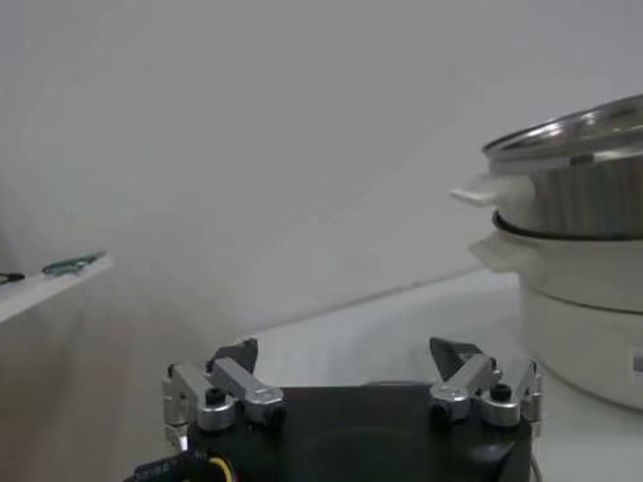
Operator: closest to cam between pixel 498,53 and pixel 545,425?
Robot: Pixel 545,425.
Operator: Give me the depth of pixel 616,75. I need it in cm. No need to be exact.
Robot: 65 centimeters.
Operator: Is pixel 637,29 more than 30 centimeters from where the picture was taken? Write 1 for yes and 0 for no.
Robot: 1
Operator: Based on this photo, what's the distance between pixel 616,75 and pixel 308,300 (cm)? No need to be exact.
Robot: 59 centimeters.
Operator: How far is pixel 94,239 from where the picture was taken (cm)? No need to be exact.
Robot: 72 centimeters.
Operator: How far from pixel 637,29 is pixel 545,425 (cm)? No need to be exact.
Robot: 61 centimeters.
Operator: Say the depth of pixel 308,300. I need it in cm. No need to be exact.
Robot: 73 centimeters.
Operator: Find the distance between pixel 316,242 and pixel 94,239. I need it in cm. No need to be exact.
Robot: 37 centimeters.
